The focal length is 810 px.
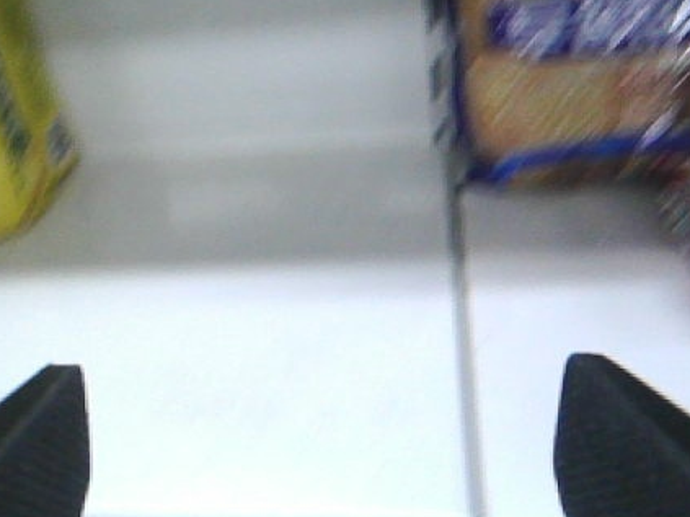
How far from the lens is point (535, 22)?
419mm

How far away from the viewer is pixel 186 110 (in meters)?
0.564

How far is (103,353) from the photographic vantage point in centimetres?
36.7

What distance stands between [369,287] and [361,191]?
0.113m

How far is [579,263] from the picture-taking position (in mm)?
388

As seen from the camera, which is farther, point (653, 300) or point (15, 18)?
point (15, 18)

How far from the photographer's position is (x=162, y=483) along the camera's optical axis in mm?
295

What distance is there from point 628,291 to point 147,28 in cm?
35.4

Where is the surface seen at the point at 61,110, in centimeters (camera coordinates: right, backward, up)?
(-19.8, -55.4, 10.4)

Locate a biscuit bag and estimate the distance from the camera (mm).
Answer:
(599, 15), 412 mm

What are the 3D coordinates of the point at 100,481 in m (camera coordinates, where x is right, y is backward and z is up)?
(-0.090, -0.300, -0.082)

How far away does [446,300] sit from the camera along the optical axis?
1.253 ft

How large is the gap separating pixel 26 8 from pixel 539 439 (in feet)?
1.390

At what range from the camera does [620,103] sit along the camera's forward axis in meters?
0.423

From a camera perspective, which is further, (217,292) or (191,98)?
(191,98)

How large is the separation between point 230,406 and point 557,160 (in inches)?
8.95

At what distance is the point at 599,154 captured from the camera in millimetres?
436

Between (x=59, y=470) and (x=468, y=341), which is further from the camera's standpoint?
(x=468, y=341)
